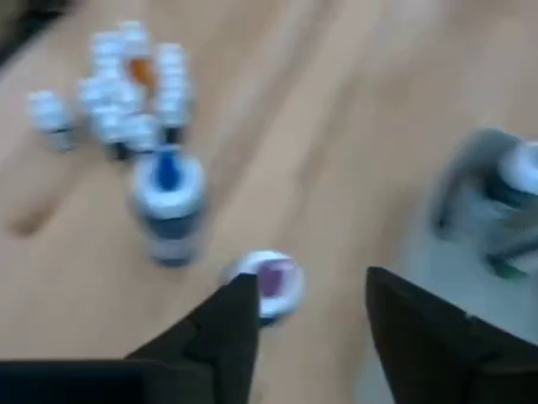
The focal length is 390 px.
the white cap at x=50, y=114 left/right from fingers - 15 cm to the left.
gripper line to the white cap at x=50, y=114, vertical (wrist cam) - 3 cm up.
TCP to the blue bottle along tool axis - 6 cm.
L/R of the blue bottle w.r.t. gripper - Left.
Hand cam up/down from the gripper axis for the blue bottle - Up.
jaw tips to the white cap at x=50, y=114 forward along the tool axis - 14 cm.
